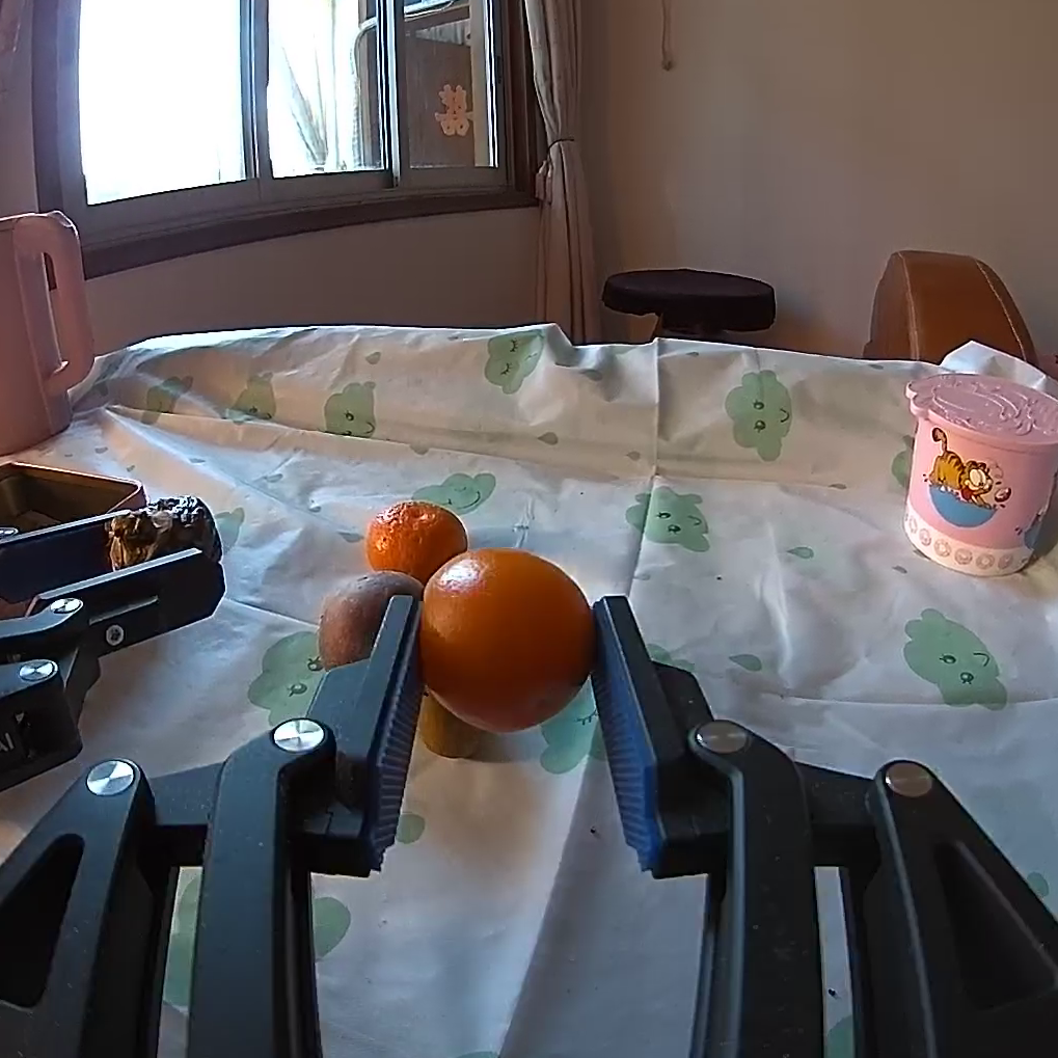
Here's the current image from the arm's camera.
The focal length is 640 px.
If this photo were mirrored left to right, would the pink cup end up on the left half?
(A) no
(B) yes
B
Reading the image from its left edge, does the brownish round fruit at pixel 348,625 come later than the pink jug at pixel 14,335?
(A) yes
(B) no
A
If the image were rotated 180 degrees, which side of the pink jug would the large orange at pixel 504,621 be on, right or left?
(A) left
(B) right
A
Measuring in pixels up from the bottom edge of the photo, is the pink jug at a greater height than the large orange at pixel 504,621?
(A) yes
(B) no
A
If someone wrongly assumed the pink jug and the large orange at pixel 504,621 were equally far from the camera, would they underestimate or overestimate how big the pink jug is compared with the large orange at pixel 504,621?
(A) underestimate
(B) overestimate
A
Subtracting the camera distance of the large orange at pixel 504,621 from that of the pink jug, is the result positive or negative?
(A) positive
(B) negative
A
